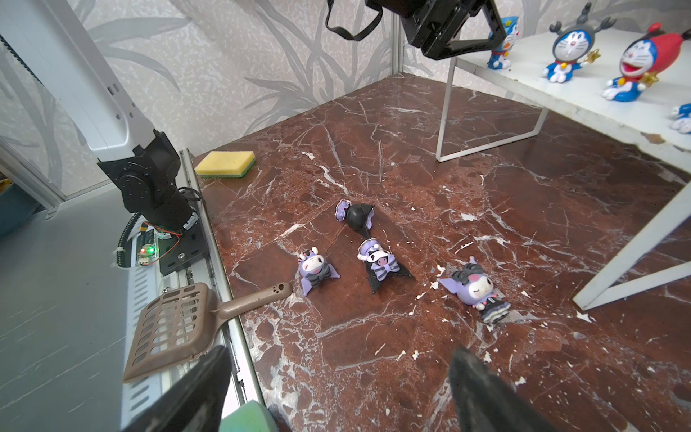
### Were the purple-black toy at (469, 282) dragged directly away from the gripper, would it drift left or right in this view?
right

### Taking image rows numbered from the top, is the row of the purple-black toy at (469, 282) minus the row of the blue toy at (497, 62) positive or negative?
positive

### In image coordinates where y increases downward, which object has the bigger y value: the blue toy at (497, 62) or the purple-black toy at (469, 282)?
the purple-black toy

